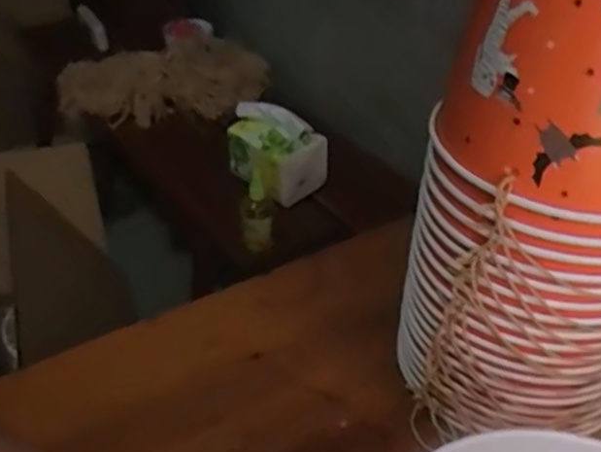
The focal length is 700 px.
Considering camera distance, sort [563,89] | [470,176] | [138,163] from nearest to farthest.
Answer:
[563,89] < [470,176] < [138,163]

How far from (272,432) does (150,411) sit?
8.7 centimetres

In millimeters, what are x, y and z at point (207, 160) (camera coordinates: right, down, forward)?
(-186, -129, 1409)

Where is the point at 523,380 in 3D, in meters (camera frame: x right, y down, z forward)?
(0.138, 0.095, 0.430)

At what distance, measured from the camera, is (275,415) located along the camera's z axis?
1.610 feet

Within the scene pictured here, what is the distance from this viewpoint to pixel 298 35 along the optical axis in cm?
147.0

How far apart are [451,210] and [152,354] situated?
0.835 feet

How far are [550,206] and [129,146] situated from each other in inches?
40.62

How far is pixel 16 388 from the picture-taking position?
49.7 centimetres

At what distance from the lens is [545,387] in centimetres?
43.0

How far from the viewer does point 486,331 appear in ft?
1.39

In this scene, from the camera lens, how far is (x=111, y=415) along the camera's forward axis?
1.585ft

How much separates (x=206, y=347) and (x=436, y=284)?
19.1 centimetres

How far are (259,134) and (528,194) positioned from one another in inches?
28.00

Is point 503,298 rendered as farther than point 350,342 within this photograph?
No

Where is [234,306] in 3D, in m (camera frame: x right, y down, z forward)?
(-0.054, 0.066, 0.573)

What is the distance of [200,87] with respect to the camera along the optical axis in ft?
4.13

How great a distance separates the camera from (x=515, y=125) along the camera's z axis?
360 millimetres

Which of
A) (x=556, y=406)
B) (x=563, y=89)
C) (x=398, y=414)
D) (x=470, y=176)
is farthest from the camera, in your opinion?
(x=398, y=414)

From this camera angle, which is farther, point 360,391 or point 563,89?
point 360,391

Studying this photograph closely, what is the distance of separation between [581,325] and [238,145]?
0.73 metres

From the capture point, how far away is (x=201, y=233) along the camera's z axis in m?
1.52

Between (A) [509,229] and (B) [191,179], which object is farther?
(B) [191,179]
